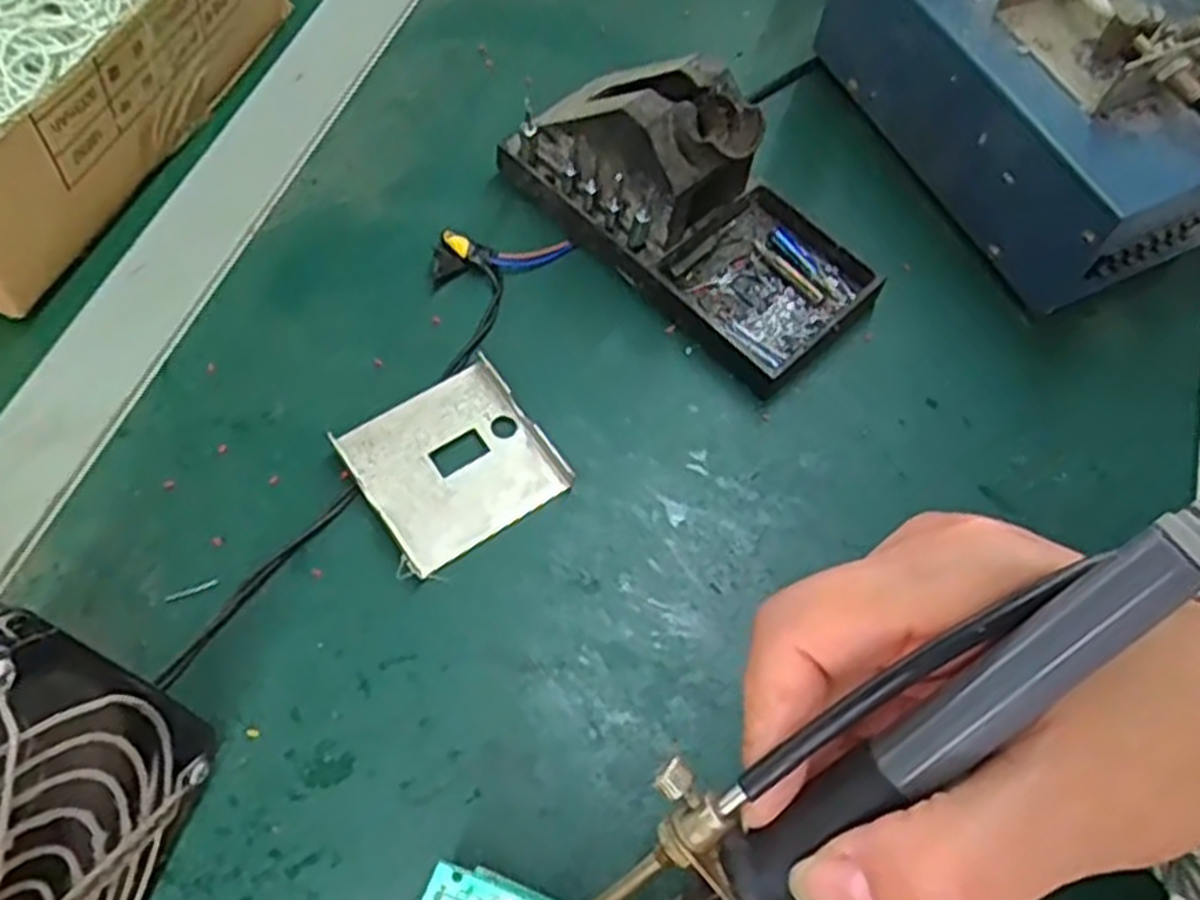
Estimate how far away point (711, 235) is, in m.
0.35
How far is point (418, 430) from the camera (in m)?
0.35
